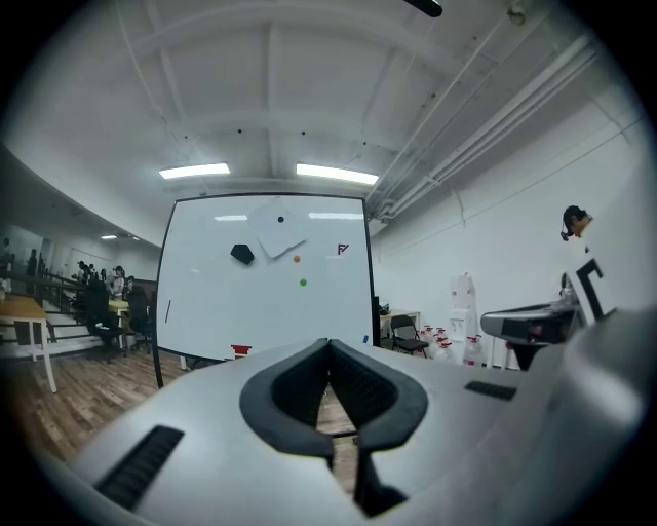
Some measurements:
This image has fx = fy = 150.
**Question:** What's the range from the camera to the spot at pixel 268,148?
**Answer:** Approximately 245.5 cm.

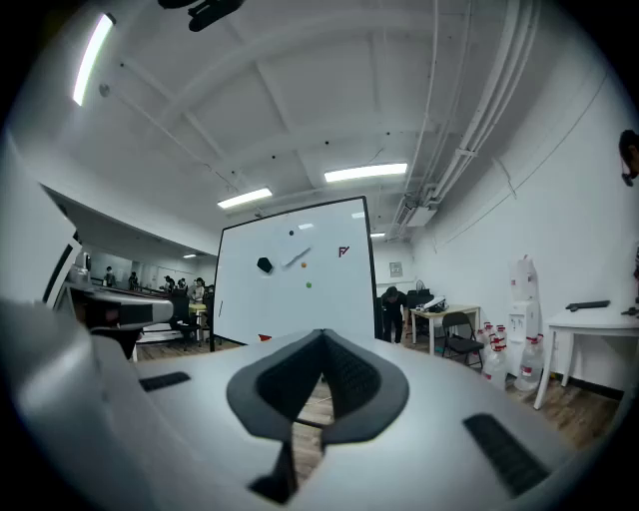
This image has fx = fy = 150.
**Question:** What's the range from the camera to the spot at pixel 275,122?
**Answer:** Approximately 198.5 cm.

